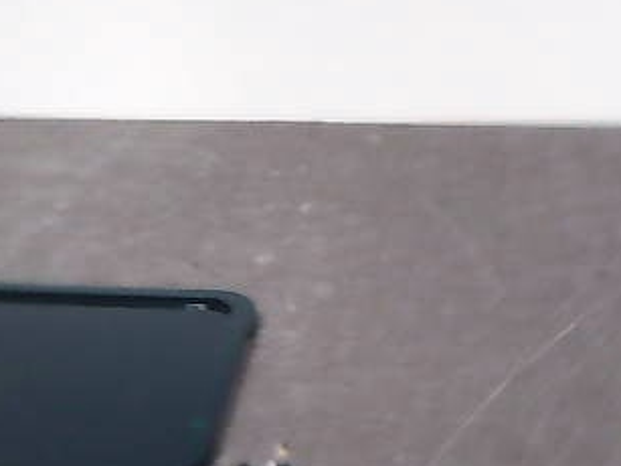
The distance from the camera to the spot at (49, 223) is 58.8 centimeters.
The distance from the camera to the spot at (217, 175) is 66.6 centimeters.
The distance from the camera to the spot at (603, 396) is 39.9 centimeters.
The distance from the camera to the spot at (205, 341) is 43.6 centimeters.
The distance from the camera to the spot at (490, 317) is 46.5 centimeters.
